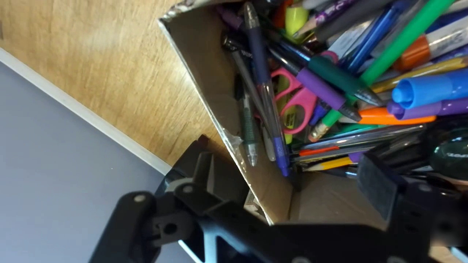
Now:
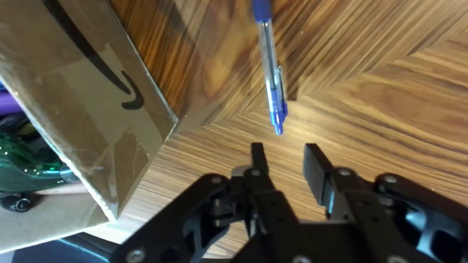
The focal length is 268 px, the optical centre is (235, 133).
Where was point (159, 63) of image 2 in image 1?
out of view
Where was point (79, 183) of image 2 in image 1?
out of view
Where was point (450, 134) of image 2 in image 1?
out of view
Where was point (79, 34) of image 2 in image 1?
out of view
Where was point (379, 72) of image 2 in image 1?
out of view
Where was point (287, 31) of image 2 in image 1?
out of view
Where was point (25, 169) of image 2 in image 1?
out of view
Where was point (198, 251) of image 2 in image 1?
on the gripper
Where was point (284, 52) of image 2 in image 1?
out of view
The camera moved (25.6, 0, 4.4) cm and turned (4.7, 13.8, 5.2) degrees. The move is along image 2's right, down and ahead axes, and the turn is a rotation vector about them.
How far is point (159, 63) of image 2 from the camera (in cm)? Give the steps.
Same point in image 1: out of view, so can't triangulate
Estimated depth ≈ 20.1 cm
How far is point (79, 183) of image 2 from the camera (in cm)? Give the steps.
Same point in image 1: out of view, so can't triangulate
Estimated depth ≈ 16.8 cm
